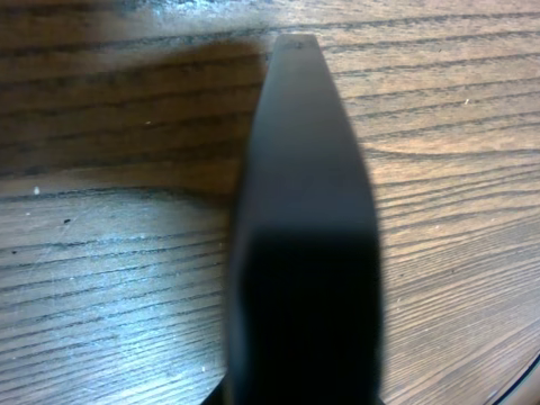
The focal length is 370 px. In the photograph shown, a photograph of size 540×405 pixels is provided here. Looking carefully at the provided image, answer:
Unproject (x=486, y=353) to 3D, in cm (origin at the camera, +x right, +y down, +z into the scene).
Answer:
(16.3, 11.4, 25.9)

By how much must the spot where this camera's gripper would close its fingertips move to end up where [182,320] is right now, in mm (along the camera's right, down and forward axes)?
(-36, 5, 29)

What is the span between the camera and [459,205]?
0.156 m

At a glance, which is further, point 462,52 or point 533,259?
point 533,259

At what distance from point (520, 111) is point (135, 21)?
14.7cm

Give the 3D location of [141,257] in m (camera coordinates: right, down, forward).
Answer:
(-0.036, 0.015, 0.106)

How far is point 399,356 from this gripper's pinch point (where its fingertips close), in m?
0.136

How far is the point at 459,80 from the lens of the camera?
12.2 cm

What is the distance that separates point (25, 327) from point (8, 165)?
4.7 centimetres

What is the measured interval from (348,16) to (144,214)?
0.249ft

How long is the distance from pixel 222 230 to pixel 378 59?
2.72 inches

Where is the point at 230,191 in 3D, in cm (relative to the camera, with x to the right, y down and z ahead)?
(-1.1, -0.3, 10.7)

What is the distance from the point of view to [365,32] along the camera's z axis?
0.327ft

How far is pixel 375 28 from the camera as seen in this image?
0.330ft

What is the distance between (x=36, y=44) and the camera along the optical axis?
0.246 feet

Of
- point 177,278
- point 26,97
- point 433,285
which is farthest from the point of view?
point 433,285

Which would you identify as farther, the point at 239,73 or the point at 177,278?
the point at 177,278

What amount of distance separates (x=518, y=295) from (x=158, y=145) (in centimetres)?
25.0

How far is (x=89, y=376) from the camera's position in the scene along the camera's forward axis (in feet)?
0.392

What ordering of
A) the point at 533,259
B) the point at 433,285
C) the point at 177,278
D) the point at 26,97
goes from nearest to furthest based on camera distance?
the point at 26,97
the point at 177,278
the point at 433,285
the point at 533,259

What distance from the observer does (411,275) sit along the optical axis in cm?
16.6

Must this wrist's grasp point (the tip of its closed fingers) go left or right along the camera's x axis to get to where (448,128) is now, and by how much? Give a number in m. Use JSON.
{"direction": "right", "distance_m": 0.059}

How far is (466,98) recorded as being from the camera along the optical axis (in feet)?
0.417

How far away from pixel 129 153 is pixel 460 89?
0.362 ft

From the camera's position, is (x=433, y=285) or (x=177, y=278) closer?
(x=177, y=278)

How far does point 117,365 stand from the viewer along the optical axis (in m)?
0.122

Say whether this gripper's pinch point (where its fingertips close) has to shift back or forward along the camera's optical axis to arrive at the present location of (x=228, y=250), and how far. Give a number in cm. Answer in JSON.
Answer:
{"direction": "forward", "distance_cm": 2.2}
